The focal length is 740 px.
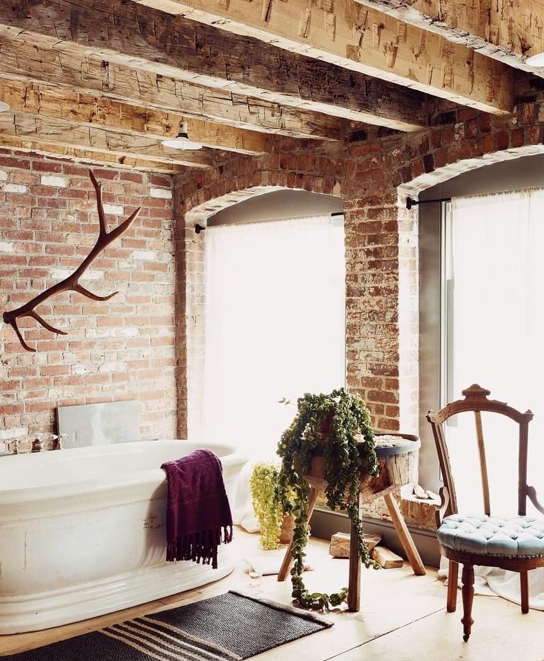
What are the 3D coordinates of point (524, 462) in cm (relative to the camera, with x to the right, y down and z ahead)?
(120, 63, 352)

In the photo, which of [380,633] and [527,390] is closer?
[380,633]

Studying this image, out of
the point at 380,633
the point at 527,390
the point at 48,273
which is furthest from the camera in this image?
the point at 48,273

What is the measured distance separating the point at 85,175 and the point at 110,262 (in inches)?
24.8

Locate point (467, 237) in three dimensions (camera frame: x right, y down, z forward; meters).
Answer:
(1.10, -0.52, 4.17)

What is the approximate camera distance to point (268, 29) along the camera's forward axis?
2.54m

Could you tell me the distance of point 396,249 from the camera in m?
4.28

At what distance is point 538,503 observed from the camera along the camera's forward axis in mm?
3357

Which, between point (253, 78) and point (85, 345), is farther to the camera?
point (85, 345)

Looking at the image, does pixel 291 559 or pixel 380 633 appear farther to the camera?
pixel 291 559

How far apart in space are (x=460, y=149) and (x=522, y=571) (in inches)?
85.4

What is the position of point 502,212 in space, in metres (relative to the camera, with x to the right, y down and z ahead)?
(1.24, -0.64, 4.01)

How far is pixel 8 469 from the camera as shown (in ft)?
13.6

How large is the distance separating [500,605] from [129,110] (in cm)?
332

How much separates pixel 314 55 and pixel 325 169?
1833mm

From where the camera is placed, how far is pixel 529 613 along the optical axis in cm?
353

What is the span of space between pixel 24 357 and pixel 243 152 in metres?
1.97

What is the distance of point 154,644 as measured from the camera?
3.25m

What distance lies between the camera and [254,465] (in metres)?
4.65

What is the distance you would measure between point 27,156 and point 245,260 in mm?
1643

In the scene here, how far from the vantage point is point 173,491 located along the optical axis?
3688mm

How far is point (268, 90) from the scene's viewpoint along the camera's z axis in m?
3.40

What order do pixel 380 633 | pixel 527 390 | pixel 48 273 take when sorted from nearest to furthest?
pixel 380 633 < pixel 527 390 < pixel 48 273
